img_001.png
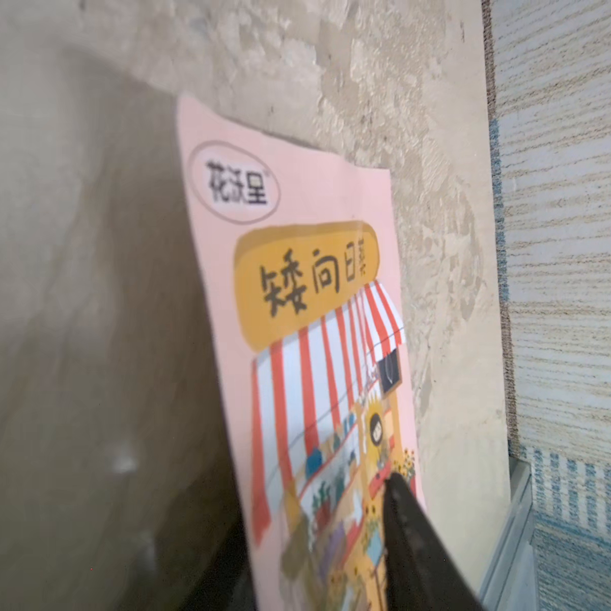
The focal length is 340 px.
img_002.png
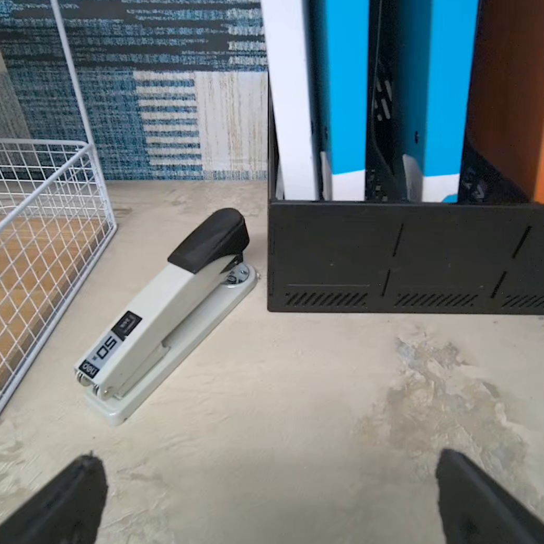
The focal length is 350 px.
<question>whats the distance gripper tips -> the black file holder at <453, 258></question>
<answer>The fingertips are 21.0 centimeters from the black file holder at <453, 258>.</answer>
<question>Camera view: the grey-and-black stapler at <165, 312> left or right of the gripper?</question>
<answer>Should be left.</answer>
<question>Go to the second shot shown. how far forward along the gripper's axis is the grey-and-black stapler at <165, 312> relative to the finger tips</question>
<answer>Looks like 12.6 centimeters.</answer>
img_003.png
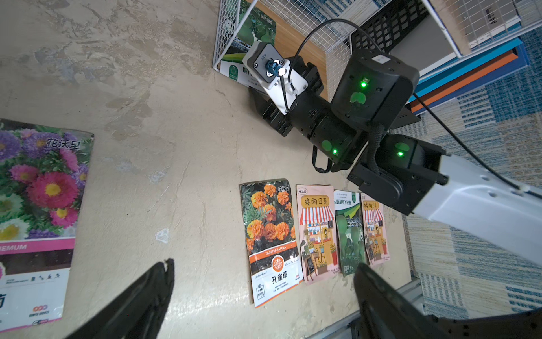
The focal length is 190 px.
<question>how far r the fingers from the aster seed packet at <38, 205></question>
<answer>23.3 centimeters away.</answer>
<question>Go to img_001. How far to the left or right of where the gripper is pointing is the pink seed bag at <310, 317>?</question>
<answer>Approximately 0.6 centimeters to the left.</answer>
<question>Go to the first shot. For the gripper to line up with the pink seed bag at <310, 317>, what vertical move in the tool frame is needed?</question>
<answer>Target offset 4.6 centimeters up.</answer>
